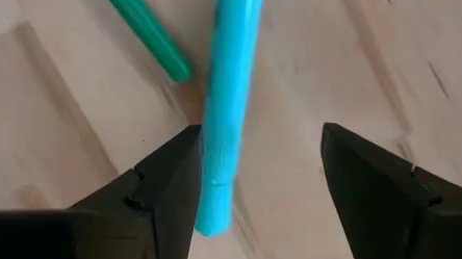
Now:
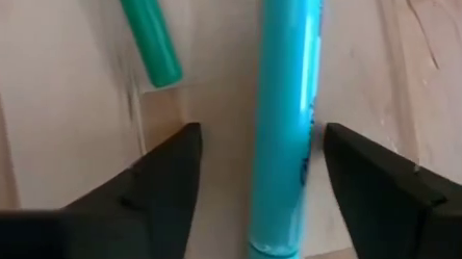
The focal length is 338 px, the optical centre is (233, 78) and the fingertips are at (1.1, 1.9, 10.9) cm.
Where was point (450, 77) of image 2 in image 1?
[403, 7]
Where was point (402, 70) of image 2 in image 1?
[360, 14]
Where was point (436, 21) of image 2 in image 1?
out of view
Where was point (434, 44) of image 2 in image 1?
out of view
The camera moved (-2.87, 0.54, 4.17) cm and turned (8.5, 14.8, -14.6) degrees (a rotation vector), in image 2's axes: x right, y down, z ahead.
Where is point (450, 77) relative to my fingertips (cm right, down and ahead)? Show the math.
Same point in image 1: (403, 7)
Lens distortion: small
Without the rotation = (403, 7) rotated by (-8.5, -14.8, 14.6) degrees = (308, 92)
Shift in x = 308 − 450 = -142 px
Pixels from centre = 308 − 233 = 75 px
Depth = (focal length × move right − pixels from centre × move ahead) ÷ shift = (338 × (-2.87) − 75 × 4.17) ÷ (-142) = (-970.06 − 312.75) ÷ (-142) = -1282.81 ÷ (-142) = 9.0 cm
Right of the camera = (x − centre x) × depth ÷ focal length = (450 − 233) × 9.0 ÷ 338 = 5.8 cm
Down from the camera = (y − centre y) × depth ÷ focal length = (77 − 78) × 9.0 ÷ 338 = 0.0 cm
Offset = (right, down, depth) − fingertips = (5.8, 0.0, 9.0) − (1.1, 1.9, 10.9) = (4.7, -1.9, -1.9) cm
Between the fingers? no
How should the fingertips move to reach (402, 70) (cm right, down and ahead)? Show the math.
Same point in image 1: (360, 14)
Lens distortion: small
Without the rotation = (360, 14) rotated by (-8.5, -14.8, 14.6) degrees = (272, 88)
Shift in x = 272 − 402 = -130 px
Pixels from centre = 272 − 233 = 39 px
Depth = (focal length × move right − pixels from centre × move ahead) ÷ shift = (338 × (-2.87) − 39 × 4.17) ÷ (-130) = (-970.06 − 162.63) ÷ (-130) = -1132.69 ÷ (-130) = 8.7 cm
Right of the camera = (x − centre x) × depth ÷ focal length = (402 − 233) × 8.7 ÷ 338 = 4.3 cm
Down from the camera = (y − centre y) × depth ÷ focal length = (70 − 78) × 8.7 ÷ 338 = -0.2 cm
Offset = (right, down, depth) − fingertips = (4.3, -0.2, 8.7) − (1.1, 1.9, 10.9) = (3.2, -2.1, -2.2) cm
Between the fingers? no
